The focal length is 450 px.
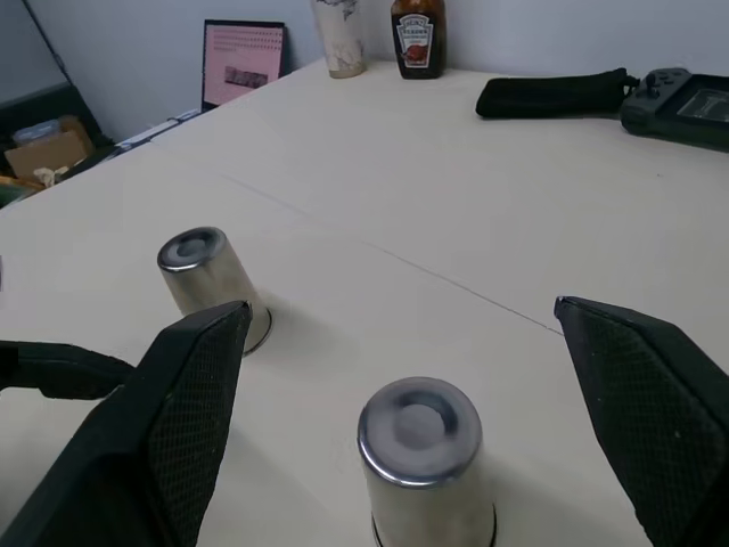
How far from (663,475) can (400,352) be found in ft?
0.711

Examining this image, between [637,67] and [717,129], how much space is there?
169 mm

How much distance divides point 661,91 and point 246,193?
0.422m

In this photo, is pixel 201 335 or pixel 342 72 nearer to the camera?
pixel 201 335

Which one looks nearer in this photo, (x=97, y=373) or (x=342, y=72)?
(x=97, y=373)

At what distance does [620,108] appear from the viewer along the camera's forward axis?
1.525ft

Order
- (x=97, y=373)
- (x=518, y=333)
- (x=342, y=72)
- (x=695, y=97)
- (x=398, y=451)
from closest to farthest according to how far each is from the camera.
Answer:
(x=398, y=451), (x=97, y=373), (x=518, y=333), (x=695, y=97), (x=342, y=72)

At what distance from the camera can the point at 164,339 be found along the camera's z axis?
2.95 inches

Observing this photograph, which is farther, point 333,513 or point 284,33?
point 284,33

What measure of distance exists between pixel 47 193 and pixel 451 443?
63.3 cm

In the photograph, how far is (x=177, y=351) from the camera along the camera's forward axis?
7.1 centimetres

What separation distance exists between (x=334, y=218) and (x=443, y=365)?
19.3cm

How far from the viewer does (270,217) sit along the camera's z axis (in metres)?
0.432

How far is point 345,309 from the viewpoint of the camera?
321 millimetres

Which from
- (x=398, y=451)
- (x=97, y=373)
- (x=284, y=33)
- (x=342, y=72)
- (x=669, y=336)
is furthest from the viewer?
(x=284, y=33)

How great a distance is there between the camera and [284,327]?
31.8 cm

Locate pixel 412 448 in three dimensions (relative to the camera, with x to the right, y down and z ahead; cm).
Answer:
(1.9, 6.1, 15.7)

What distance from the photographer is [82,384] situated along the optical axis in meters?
0.206

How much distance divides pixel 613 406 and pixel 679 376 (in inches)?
0.69

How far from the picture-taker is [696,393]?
2.44 inches

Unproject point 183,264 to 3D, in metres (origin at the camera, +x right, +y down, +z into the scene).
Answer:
(-0.106, -0.005, 0.273)

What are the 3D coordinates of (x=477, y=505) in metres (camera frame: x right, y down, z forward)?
(0.045, 0.087, 0.168)

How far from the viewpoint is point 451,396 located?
16.8 cm
